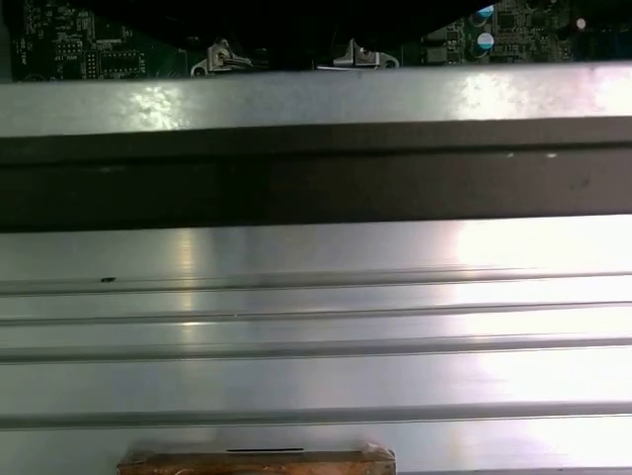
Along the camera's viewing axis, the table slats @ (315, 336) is 23.0 cm out.
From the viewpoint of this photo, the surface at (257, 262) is 23.4 cm away.
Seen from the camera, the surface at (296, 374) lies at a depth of 22.8 cm.
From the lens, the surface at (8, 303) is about 23.7 cm away.
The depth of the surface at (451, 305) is 23.0 cm.
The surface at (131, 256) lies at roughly 23.5 cm from the camera.
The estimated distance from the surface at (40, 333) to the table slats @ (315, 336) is 16.7 cm.
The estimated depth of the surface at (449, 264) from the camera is 23.2 cm.
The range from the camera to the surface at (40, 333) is 23.4 cm.
